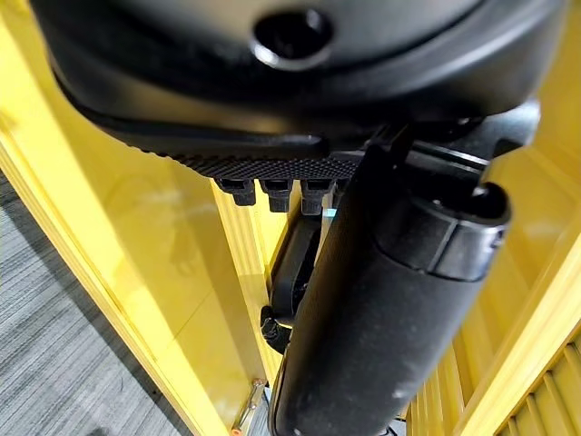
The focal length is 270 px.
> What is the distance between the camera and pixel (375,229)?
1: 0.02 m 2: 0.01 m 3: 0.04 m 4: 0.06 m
4
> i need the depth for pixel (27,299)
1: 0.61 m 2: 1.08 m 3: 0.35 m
1
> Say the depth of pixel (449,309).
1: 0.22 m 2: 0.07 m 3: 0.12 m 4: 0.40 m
2
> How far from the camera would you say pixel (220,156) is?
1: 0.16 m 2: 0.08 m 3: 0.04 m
2
